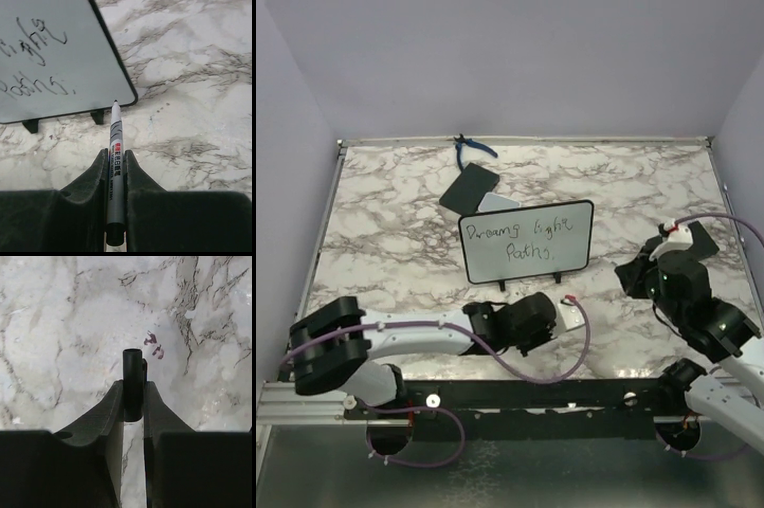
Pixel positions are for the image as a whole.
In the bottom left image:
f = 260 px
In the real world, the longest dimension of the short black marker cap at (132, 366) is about 4 centimeters.
